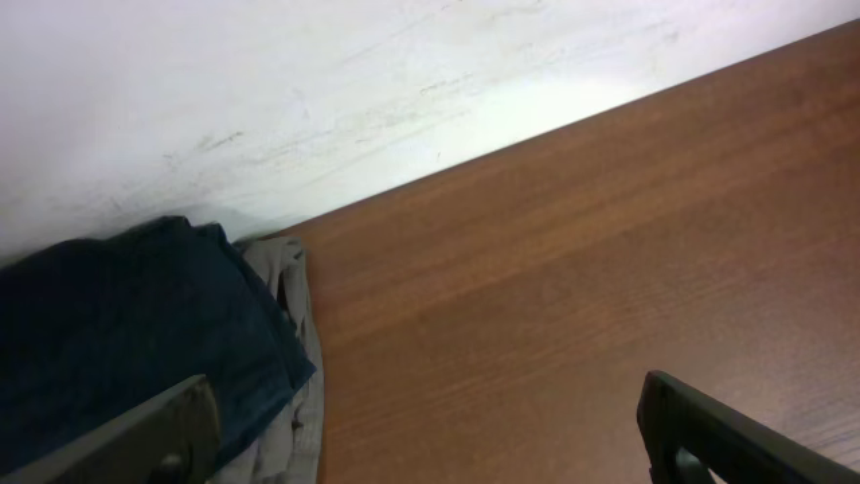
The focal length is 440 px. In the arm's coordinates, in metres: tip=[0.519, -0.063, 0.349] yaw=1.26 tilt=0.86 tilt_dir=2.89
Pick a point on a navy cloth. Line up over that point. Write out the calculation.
Navy cloth: at (121, 323)
Spot straight below the gripper: (454, 421)
Error right in the picture ≈ -0.305 m
Error up in the picture ≈ 0.079 m
Picture right, in the arm's axes = (cos(yaw), sin(yaw)) = (cos(1.26), sin(1.26)) = (0.306, 0.952)
Picture up, in the arm's axes = (-sin(yaw), cos(yaw)) = (-0.952, 0.306)
Move = error right × picture right + error up × picture up = -0.305 × (0.306, 0.952) + 0.079 × (-0.952, 0.306) = (-0.169, -0.266) m
New position = tip + move = (0.519, -0.063) + (-0.169, -0.266) = (0.350, -0.329) m
Distance to move = √((-0.169)² + (-0.266)²) = 0.315 m
Already lined up (within 0.02 m)? 0.315 ≥ 0.02, so no
